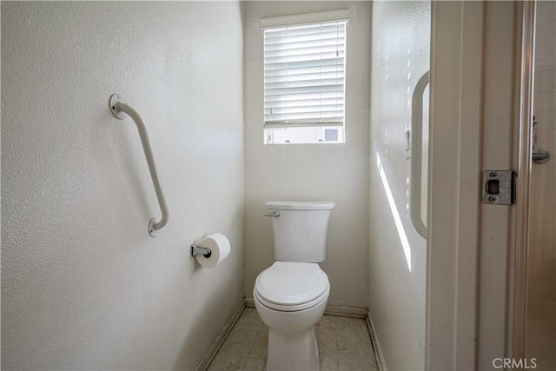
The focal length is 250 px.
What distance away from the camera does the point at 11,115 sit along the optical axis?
49cm

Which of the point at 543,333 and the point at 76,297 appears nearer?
the point at 76,297

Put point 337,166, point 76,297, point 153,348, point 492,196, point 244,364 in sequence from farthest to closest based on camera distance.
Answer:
point 337,166 → point 244,364 → point 153,348 → point 76,297 → point 492,196

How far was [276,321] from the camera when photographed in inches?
43.8

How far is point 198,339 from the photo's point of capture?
119 cm

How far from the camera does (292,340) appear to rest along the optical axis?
48.0 inches

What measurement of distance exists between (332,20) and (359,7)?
191 millimetres

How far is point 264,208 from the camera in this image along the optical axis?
1827mm

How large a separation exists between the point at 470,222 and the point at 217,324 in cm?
139

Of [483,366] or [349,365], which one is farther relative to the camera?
[349,365]

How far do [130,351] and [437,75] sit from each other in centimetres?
112

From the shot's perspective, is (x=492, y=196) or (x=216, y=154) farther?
(x=216, y=154)

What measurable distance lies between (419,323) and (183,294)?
90 centimetres

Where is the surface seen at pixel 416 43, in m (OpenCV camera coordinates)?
(0.43, -0.44, 0.76)

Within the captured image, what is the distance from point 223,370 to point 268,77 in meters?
1.86

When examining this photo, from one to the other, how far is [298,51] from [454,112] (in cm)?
160

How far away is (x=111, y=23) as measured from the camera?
71 centimetres

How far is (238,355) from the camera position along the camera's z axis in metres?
1.35

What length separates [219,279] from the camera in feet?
4.71

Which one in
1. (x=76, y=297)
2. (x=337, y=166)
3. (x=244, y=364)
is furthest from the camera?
(x=337, y=166)

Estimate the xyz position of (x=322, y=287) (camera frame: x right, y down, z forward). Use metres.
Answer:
(0.22, 0.50, 1.21)

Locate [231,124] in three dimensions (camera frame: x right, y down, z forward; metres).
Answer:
(-0.30, -0.39, 1.59)

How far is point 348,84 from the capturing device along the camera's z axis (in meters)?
1.73
